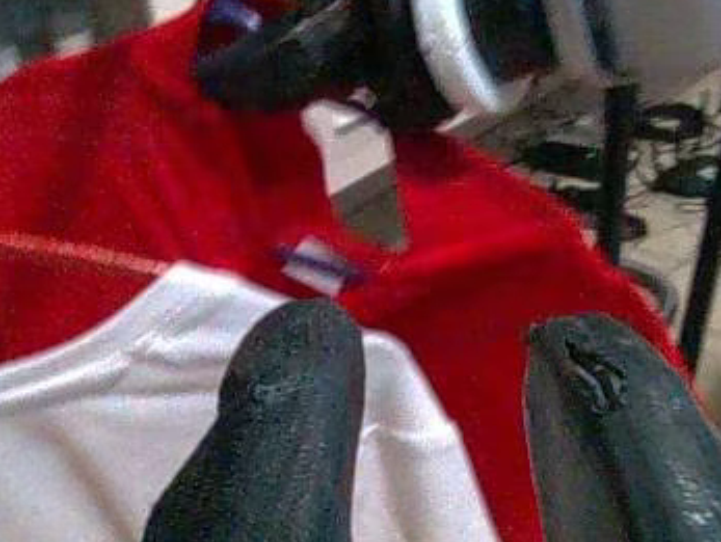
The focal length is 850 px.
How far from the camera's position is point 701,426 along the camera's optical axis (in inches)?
2.80

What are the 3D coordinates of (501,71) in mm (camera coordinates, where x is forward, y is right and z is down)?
(244, 41, -57)

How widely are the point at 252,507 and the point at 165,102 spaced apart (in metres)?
0.282

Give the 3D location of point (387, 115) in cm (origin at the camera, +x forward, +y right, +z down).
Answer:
(28.0, 0.9, -5.1)

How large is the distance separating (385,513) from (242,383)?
0.896ft

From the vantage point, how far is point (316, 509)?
6.7cm

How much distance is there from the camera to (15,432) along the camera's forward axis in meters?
0.288

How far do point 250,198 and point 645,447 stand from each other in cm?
28.7

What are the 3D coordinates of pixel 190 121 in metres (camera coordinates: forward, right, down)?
(0.328, -0.065, -0.057)

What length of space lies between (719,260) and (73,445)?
28.54 inches

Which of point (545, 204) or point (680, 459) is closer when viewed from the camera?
point (680, 459)

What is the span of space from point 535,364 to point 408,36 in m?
0.179

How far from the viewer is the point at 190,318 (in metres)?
0.271

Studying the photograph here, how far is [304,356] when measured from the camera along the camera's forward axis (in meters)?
0.082

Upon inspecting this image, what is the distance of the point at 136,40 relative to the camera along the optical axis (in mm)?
330

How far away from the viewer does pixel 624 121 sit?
73.2 centimetres

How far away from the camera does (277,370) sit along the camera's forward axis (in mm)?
78

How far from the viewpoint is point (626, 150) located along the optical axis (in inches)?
29.69

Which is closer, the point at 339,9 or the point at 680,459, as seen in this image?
the point at 680,459
